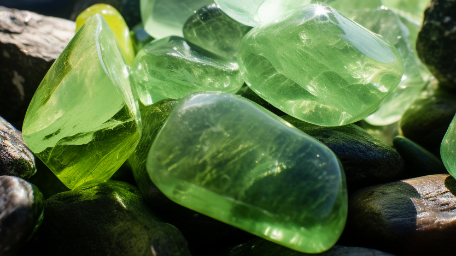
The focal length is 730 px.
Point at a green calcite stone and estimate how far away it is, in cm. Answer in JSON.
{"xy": [250, 171], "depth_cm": 16.1}
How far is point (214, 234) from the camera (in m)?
0.18
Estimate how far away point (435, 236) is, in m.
0.17
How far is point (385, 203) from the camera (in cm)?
17.2
